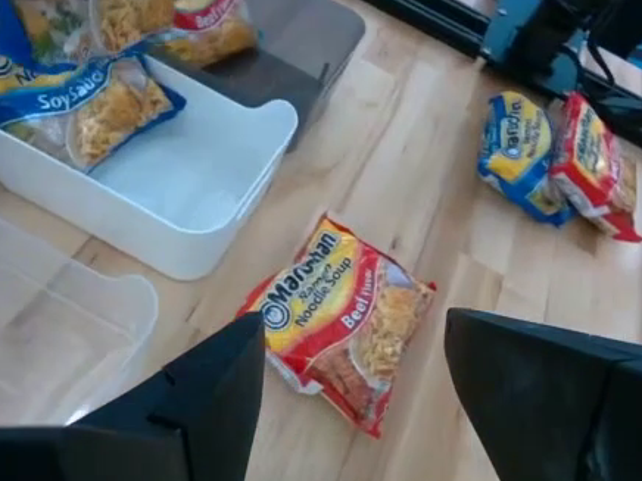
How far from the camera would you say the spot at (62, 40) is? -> 20.2cm
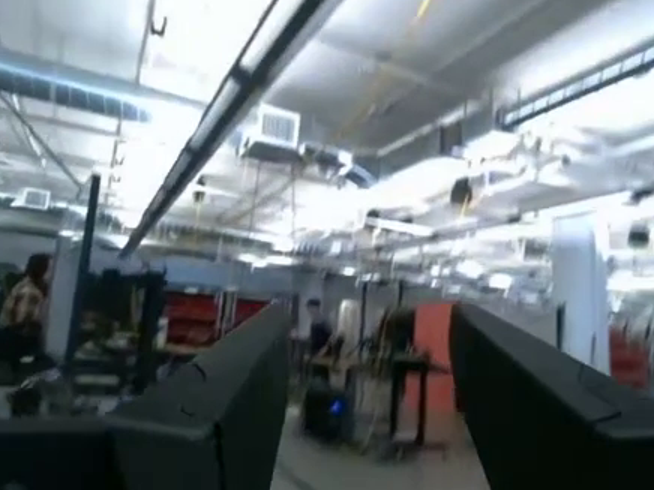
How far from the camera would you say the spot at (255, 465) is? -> 7.6cm
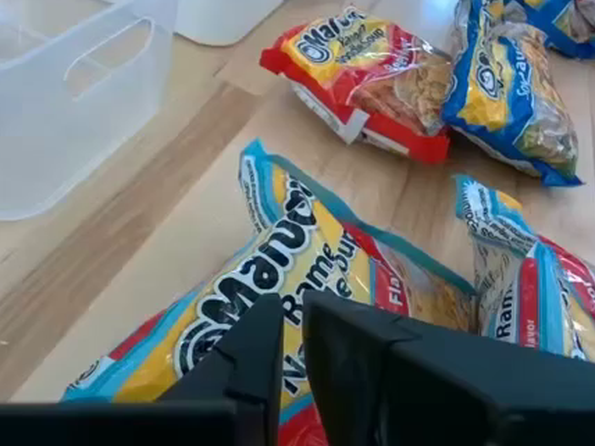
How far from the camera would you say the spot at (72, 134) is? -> 18.4cm
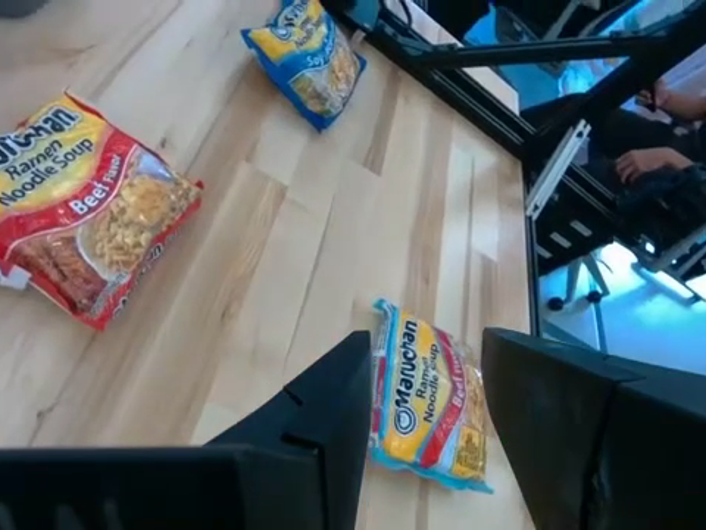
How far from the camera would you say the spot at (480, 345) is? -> 48.1cm
